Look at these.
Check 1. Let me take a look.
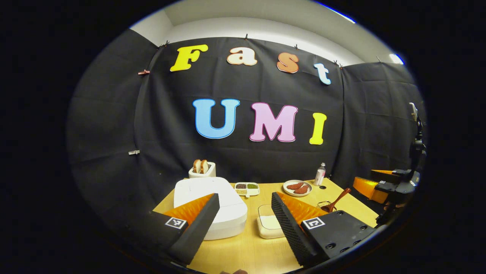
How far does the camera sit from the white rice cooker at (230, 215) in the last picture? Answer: Its depth is about 0.28m.
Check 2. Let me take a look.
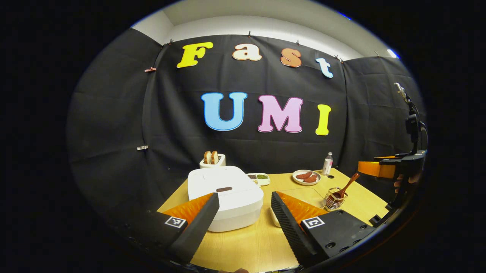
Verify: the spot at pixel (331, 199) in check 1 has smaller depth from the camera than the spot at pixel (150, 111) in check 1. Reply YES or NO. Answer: YES
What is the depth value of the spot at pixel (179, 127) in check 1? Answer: 0.79m, roughly.
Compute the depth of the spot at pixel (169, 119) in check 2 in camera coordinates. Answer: It's roughly 0.79m from the lens.
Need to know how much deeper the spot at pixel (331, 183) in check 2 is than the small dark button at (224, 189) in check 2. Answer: That's about 0.25m.
